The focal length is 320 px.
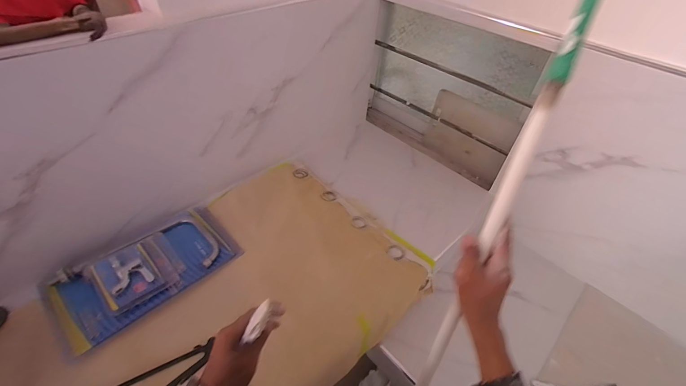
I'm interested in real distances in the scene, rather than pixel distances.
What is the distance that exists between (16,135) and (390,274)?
85.5cm

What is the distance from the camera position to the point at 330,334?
761mm

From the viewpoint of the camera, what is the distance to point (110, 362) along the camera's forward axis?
2.259 feet

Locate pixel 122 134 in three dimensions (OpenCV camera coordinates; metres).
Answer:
(-0.514, -0.137, 0.752)

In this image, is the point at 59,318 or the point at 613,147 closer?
the point at 59,318

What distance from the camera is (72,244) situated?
80.4 centimetres

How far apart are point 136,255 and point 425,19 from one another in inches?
48.02

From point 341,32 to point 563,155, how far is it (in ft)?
2.538

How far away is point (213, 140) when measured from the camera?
92.4 cm

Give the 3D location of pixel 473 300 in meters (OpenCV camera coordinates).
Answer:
(0.179, 0.148, 0.442)

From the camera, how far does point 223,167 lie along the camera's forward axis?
1004mm

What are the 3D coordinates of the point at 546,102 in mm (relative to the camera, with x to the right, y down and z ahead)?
(248, -111, 392)

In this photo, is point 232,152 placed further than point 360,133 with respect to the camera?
No

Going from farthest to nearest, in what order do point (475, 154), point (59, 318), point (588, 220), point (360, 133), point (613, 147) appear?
1. point (360, 133)
2. point (475, 154)
3. point (588, 220)
4. point (613, 147)
5. point (59, 318)

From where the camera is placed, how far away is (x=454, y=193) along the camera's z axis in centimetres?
108.6

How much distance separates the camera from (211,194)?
39.97 inches

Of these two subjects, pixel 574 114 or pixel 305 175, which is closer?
pixel 574 114

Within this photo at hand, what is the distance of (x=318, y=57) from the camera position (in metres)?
1.050

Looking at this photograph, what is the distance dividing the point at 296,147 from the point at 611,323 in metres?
1.130

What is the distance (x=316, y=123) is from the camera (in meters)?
1.225

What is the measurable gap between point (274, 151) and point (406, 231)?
1.740 ft

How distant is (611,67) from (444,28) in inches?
21.55

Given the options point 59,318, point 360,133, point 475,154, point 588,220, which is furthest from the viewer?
point 360,133
